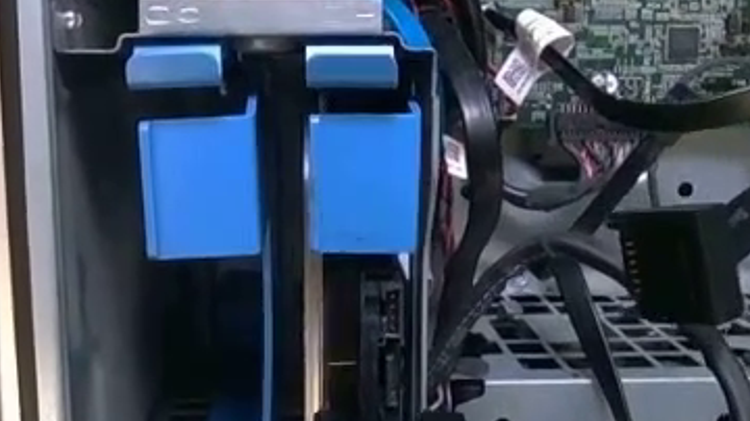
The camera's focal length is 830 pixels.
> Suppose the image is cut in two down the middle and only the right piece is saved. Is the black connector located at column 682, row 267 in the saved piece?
yes
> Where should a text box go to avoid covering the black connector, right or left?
left
